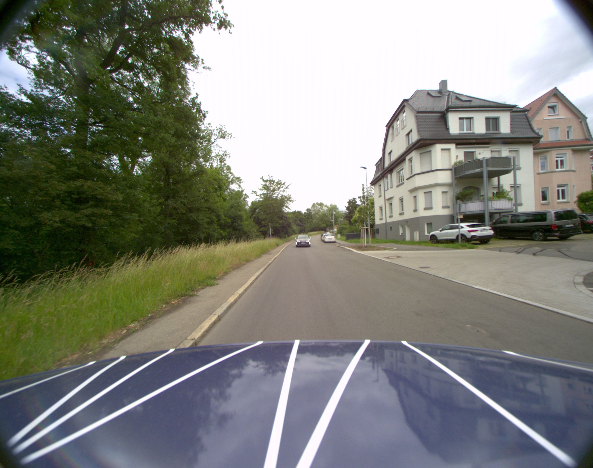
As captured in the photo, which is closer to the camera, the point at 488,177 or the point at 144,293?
the point at 144,293

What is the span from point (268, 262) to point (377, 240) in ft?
68.8

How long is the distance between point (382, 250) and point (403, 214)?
968 centimetres

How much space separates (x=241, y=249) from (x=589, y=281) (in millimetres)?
12727

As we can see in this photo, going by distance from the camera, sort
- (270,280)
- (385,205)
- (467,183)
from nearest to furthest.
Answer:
1. (270,280)
2. (467,183)
3. (385,205)

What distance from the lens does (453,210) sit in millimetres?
18708

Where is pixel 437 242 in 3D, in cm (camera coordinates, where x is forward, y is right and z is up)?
(1700, 1141, -51)

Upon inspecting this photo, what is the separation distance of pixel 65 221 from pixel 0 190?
76.8 inches

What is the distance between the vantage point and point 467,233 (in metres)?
14.1

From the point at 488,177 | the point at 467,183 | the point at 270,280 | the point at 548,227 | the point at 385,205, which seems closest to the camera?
the point at 270,280

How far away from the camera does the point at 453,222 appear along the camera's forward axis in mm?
18673

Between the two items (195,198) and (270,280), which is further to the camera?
(195,198)

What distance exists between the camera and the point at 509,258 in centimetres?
959

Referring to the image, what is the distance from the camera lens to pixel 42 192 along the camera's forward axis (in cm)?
680

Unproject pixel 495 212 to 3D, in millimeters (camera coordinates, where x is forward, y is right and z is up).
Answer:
(16280, 15489, 1839)

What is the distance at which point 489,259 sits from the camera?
9501 millimetres

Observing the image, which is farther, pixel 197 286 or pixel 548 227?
pixel 548 227

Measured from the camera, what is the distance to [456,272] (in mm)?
7584

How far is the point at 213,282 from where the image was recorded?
23.4 feet

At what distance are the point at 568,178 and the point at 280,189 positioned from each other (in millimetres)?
36784

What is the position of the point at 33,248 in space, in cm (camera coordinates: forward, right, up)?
(769, -976, -43)

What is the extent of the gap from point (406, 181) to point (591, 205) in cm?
1317

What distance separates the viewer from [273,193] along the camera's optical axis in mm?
41617
